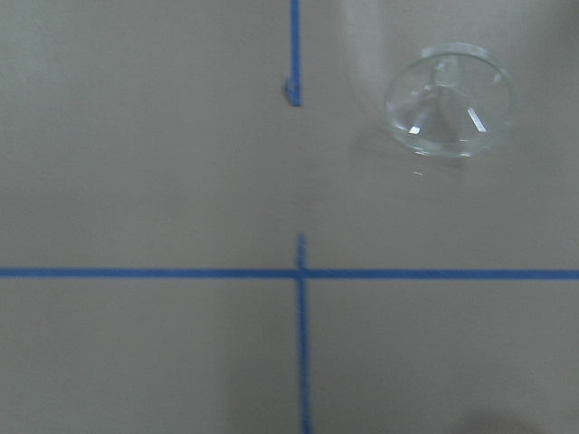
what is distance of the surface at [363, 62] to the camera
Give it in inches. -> around 17.7 inches
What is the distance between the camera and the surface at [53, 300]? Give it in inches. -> around 17.0 inches
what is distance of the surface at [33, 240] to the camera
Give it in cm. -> around 44.3 centimeters
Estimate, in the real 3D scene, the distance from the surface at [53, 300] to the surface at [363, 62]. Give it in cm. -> around 41.0 centimeters
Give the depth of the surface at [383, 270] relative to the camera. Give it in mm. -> around 420 millimeters
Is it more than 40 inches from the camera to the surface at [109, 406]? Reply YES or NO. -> NO
